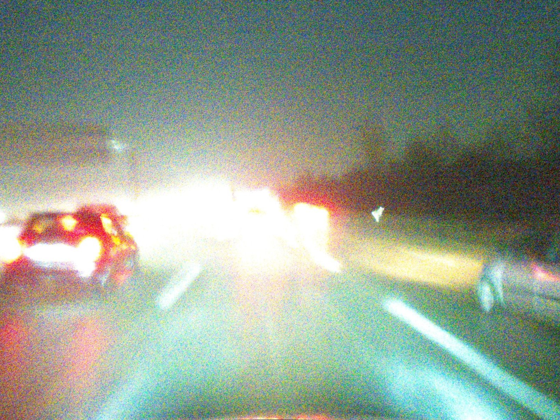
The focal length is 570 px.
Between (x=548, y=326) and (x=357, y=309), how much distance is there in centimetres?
272

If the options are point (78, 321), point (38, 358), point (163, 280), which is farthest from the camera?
point (163, 280)

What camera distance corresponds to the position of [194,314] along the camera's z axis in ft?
27.3

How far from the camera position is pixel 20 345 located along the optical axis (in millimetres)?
6281

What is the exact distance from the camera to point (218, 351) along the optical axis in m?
6.28

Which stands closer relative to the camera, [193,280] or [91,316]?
[91,316]

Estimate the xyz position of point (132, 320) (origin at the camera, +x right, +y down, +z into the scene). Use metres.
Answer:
(-2.03, 1.45, 7.77)

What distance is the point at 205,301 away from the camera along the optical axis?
9501 millimetres

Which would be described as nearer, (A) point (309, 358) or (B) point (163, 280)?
(A) point (309, 358)

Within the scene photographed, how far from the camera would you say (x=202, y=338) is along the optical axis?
678cm

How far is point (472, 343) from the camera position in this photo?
21.6 feet

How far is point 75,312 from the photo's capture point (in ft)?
26.1

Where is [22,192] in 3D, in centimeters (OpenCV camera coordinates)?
(-359, -24, 784)

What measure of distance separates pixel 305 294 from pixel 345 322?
2778 mm

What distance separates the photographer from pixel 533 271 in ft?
24.1

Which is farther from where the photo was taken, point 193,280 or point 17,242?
point 193,280

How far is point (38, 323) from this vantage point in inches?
300

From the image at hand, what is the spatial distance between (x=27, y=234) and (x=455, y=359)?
19.4 feet

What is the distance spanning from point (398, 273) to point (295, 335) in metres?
7.53

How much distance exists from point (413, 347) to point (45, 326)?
4630mm

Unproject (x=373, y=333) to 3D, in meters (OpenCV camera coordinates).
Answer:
(1.17, 1.47, 7.10)

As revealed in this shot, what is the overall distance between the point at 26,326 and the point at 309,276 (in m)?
6.80

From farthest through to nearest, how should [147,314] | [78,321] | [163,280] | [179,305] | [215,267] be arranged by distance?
[215,267]
[163,280]
[179,305]
[147,314]
[78,321]
